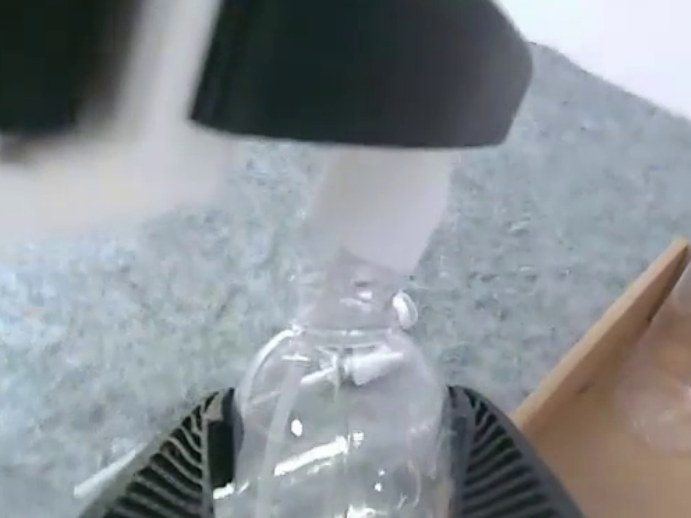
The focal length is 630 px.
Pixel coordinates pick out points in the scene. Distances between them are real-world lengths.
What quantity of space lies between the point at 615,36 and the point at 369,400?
52.8 cm

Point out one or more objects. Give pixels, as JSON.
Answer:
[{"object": "clear bottle", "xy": [337, 456]}]

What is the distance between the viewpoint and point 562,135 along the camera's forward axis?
46.7 cm

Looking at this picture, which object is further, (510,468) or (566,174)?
(566,174)

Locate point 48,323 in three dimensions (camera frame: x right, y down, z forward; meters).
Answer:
(-0.135, 0.030, 0.292)

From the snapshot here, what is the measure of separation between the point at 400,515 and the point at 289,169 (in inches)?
11.18

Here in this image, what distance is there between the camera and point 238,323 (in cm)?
29.4

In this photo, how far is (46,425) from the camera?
25.5cm

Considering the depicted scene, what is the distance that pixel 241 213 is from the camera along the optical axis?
13.84 inches

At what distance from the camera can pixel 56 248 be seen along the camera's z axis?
0.322m

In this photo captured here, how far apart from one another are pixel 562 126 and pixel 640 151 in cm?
5.9

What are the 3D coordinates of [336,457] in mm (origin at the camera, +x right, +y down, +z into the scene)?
(-2, 38, 119)

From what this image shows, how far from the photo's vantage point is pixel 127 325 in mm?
291

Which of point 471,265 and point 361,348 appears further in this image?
point 471,265

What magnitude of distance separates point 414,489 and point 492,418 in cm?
2.1

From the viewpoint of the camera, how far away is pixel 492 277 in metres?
0.371

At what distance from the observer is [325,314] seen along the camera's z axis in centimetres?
12.1

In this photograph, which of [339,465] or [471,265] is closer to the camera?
[339,465]
